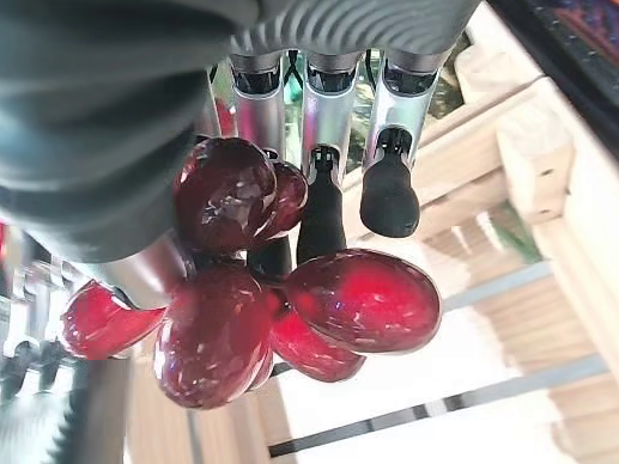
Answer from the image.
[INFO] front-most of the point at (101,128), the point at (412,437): The point at (101,128)
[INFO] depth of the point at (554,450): 25.5 cm
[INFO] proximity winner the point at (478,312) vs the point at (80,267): The point at (80,267)
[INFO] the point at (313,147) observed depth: 13.8 cm
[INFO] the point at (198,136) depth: 9.0 cm
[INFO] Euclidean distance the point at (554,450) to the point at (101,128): 33.0 cm
